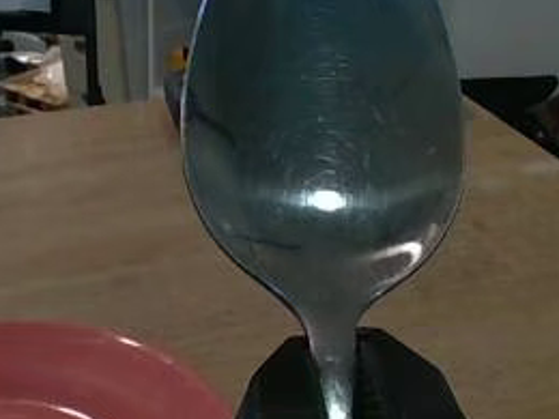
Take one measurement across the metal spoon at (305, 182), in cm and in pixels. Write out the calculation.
Real size: about 3.9 cm
Edges: (188, 182), (459, 182)
Size in pixels = 459 - 188 = 271 px
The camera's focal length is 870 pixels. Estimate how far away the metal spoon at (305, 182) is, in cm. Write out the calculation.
Distance = focal length * real size / size in pixels = 870 * 3.9 / 271 = 12.5 cm
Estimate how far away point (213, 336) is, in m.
0.40
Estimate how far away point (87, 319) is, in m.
0.41
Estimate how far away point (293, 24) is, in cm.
12.8
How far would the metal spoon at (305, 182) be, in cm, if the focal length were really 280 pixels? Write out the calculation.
Distance = focal length * real size / size in pixels = 280 * 3.9 / 271 = 4.0 cm
